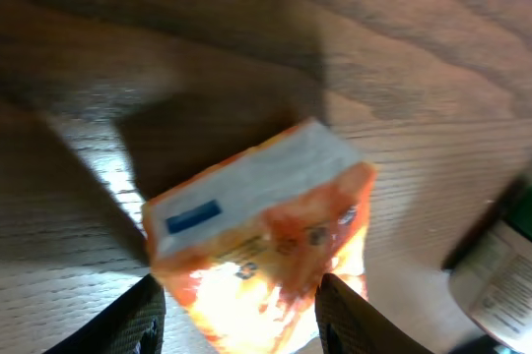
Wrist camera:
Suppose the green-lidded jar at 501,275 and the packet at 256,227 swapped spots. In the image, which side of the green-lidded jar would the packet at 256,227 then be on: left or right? right
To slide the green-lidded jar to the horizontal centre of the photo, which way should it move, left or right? left
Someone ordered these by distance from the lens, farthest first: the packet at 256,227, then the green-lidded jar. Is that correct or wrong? wrong
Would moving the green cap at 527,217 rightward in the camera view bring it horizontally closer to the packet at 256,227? no
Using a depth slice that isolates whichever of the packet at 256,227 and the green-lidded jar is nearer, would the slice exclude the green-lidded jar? yes
